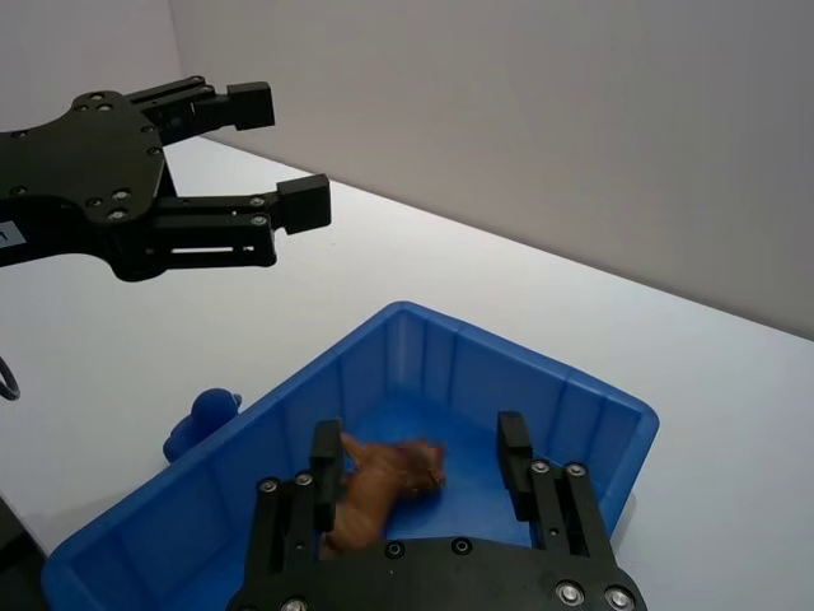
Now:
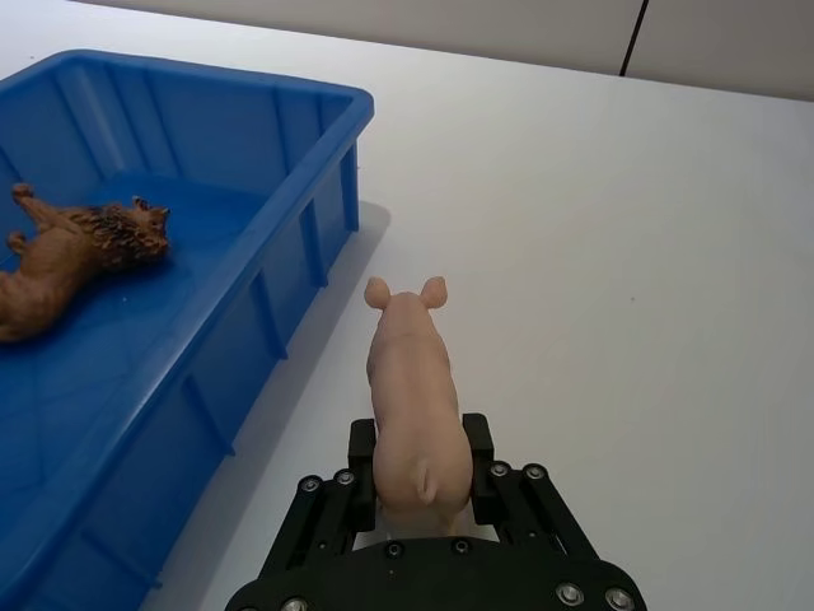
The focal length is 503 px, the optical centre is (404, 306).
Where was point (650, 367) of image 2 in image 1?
out of view
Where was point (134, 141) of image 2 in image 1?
[421, 370]
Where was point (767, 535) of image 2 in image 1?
out of view
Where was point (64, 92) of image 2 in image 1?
[388, 332]
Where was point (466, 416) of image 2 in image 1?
out of view
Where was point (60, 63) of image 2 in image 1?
[393, 314]
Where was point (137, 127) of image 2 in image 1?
[429, 363]
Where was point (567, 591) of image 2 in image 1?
on the gripper
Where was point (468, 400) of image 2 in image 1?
out of view
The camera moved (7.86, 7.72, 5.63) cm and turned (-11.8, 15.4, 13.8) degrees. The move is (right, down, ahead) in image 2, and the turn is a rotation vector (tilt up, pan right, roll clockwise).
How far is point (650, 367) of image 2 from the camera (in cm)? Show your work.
In image 1: out of view, so can't triangulate
Estimated depth ≈ 23.3 cm
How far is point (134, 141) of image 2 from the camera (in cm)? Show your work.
In image 1: (421, 370)
Lens distortion: small
With the camera's turn undone = (421, 370) rotated by (11.8, -15.4, -13.8) degrees = (287, 277)
Shift in x = 287 − 134 = 153 px
Pixels from centre = 287 − 404 = -117 px
Depth = (focal length × move right − pixels from centre × move ahead) ÷ shift = (503 × 7.86 − (-117) × 5.63) ÷ 153 = (3953.58 − (-658.71)) ÷ 153 = 4612.29 ÷ 153 = 30.1 cm
